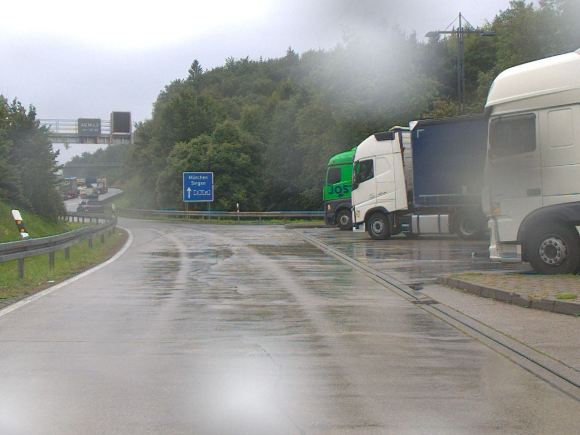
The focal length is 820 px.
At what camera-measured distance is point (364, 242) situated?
31.0 metres

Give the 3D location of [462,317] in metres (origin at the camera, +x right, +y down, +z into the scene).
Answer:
(2.31, 1.28, 11.15)

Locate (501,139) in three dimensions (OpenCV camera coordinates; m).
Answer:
(3.94, -1.39, 15.48)

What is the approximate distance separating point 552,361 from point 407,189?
22.2 metres

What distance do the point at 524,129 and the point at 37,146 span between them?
24674 millimetres

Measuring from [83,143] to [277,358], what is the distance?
56.0 meters

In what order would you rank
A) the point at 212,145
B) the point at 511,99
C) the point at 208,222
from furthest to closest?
the point at 212,145
the point at 208,222
the point at 511,99

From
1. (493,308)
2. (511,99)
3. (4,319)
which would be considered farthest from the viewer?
(511,99)

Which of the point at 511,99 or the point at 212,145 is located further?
the point at 212,145

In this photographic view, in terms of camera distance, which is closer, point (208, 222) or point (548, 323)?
point (548, 323)

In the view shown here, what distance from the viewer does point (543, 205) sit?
15107mm

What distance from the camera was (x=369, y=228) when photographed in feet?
102

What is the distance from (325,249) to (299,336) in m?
16.7

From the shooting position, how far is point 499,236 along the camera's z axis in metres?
15.7

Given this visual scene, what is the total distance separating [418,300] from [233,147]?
2302 inches

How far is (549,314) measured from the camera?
10.8 metres

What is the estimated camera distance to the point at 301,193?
256 ft

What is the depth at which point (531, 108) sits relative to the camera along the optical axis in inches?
598

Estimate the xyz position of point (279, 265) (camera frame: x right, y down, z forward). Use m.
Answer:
(-0.25, 1.08, 19.52)

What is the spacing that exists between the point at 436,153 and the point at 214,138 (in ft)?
149

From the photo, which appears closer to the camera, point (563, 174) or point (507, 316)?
point (507, 316)

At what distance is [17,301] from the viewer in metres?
11.9

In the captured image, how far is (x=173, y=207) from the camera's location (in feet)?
237
